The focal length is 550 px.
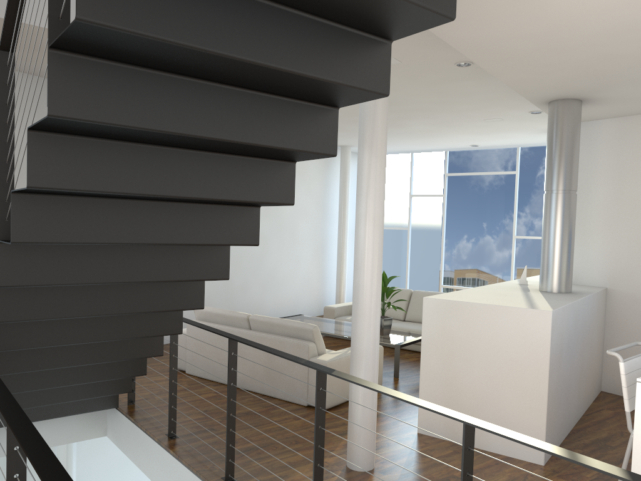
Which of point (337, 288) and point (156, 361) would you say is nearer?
point (156, 361)

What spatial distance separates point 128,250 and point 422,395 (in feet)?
6.67

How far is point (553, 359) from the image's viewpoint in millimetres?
3053

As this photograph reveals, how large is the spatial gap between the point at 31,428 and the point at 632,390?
2.25 meters

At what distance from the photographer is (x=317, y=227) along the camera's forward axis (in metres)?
7.76

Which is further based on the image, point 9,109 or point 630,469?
point 630,469

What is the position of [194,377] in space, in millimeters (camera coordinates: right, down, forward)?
(-1017, 995, 4495)

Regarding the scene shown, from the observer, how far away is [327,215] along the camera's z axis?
7.93 m

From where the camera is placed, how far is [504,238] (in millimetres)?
7519

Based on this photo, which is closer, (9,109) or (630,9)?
(9,109)

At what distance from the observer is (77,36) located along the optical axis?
1.26 meters

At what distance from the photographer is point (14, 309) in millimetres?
2209

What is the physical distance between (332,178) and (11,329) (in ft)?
19.5

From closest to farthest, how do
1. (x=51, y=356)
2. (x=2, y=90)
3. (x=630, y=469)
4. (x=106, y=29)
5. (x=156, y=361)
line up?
(x=106, y=29) → (x=2, y=90) → (x=51, y=356) → (x=630, y=469) → (x=156, y=361)

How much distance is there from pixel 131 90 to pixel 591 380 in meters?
3.86

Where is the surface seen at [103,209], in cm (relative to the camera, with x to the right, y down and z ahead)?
(-75, -16, 192)

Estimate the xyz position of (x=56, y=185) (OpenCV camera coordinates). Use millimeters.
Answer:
(-761, -202, 1601)

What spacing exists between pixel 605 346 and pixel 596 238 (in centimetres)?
87

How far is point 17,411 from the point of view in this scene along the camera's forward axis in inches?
60.5

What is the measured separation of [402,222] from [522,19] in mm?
5979

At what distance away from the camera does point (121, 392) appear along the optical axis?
11.4ft

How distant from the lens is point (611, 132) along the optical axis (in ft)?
14.6

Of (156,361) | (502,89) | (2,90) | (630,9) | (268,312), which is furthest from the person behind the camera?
(268,312)
